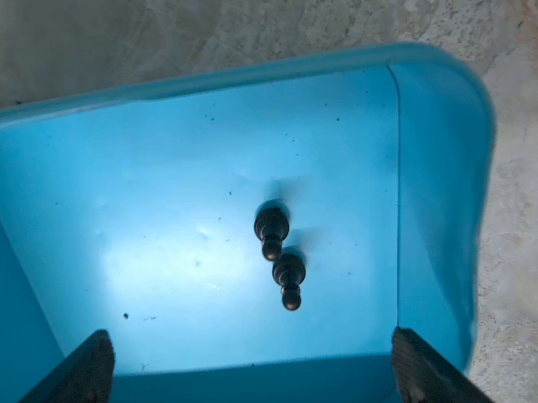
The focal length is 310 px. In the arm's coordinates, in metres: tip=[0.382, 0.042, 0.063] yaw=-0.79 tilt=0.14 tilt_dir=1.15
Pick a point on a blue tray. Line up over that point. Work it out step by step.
Blue tray: pixel (0, 233)
Spot straight below the gripper: (252, 245)
Gap right in the image ≈ -0.119 m
Gap up in the image ≈ 0.005 m
Image right, in the arm's axes = (cos(yaw), sin(yaw)) = (cos(-0.79), sin(-0.79)) = (0.704, -0.710)
Image up, in the arm's axes = (-sin(yaw), cos(yaw)) = (0.710, 0.704)
Move = gap right * image right + gap up * image up = -0.119 * (0.704, -0.710) + 0.005 * (0.710, 0.704) = (-0.080, 0.088) m
Goal = tip + move = (0.382, 0.042) + (-0.080, 0.088) = (0.302, 0.130) m
Length of the move = sqrt((-0.080)^2 + 0.088^2) = 0.119 m
Already lined up (within 0.02 m)? 0.119 >= 0.02, so no
